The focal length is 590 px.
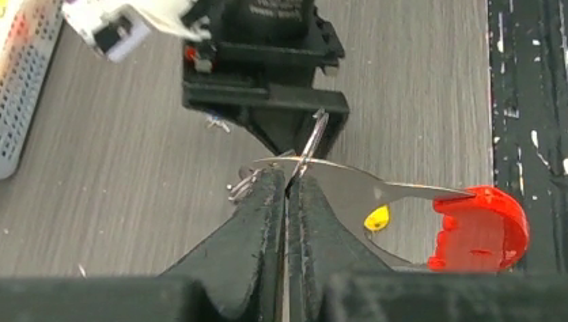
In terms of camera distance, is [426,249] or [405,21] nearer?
[426,249]

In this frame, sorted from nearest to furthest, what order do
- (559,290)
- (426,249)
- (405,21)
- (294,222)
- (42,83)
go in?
(559,290), (294,222), (426,249), (405,21), (42,83)

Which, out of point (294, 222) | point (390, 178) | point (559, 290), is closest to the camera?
point (559, 290)

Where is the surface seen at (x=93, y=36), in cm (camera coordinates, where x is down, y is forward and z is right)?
(-7.3, 34.0, -11.2)

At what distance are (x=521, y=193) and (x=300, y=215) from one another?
379mm

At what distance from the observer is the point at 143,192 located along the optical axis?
582mm

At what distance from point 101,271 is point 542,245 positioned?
0.388m

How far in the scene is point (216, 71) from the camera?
33.7cm

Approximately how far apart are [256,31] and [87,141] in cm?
36.5

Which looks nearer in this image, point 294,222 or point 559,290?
point 559,290

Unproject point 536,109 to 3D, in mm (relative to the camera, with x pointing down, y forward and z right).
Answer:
(-42, 465, 202)

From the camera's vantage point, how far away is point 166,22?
33.6 centimetres

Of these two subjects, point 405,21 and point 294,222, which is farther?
point 405,21

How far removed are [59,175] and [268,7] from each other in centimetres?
39.9

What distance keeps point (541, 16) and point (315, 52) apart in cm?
25.6

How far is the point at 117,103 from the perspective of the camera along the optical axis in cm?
64.4

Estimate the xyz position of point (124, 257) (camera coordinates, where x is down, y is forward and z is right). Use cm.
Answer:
(9.0, 56.2, -15.0)

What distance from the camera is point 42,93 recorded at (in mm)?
696

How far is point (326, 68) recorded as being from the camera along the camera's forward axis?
0.355 meters

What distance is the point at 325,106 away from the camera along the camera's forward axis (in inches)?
13.94

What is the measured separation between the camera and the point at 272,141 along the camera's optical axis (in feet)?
1.222

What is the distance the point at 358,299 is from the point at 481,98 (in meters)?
0.484

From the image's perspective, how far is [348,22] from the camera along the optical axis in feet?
1.866
